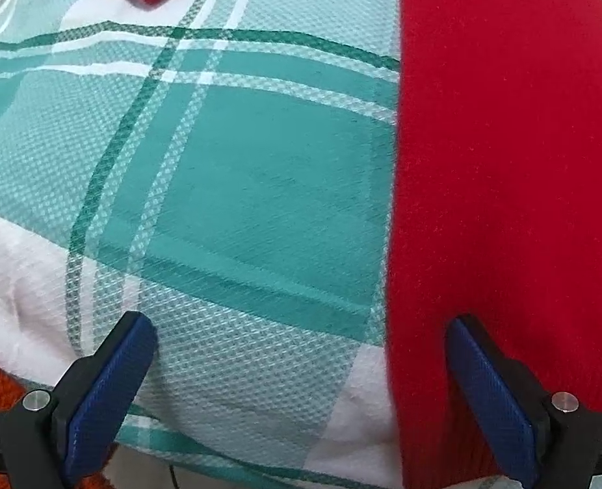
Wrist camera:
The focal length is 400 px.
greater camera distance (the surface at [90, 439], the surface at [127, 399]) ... The surface at [127, 399].
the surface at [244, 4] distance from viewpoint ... 14.7 cm.
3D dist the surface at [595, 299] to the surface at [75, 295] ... 17.4 cm.
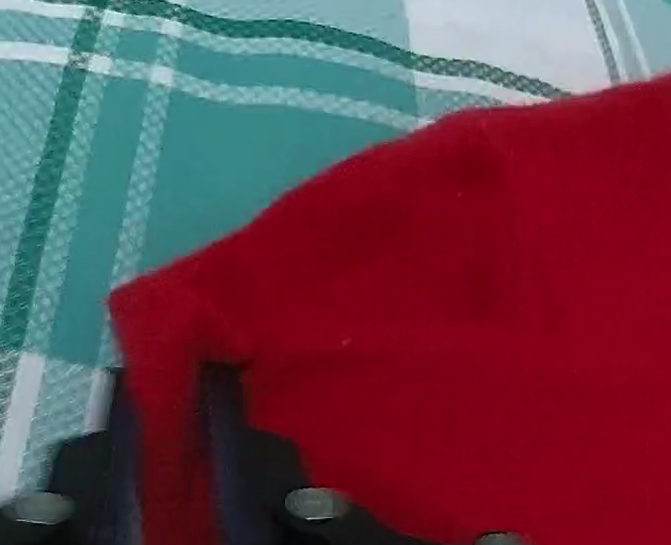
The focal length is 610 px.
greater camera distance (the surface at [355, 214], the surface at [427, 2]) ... The surface at [427, 2].
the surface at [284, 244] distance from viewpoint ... 12.5 cm.
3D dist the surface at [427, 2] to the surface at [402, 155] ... 7.1 cm.
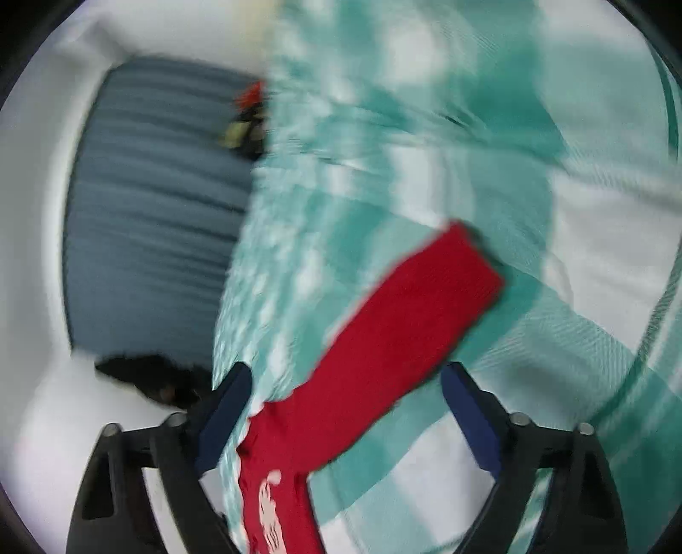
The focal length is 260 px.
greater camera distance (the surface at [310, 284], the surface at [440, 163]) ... The surface at [310, 284].
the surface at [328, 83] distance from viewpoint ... 30.7 cm.
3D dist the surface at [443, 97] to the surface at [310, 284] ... 29.7 cm.
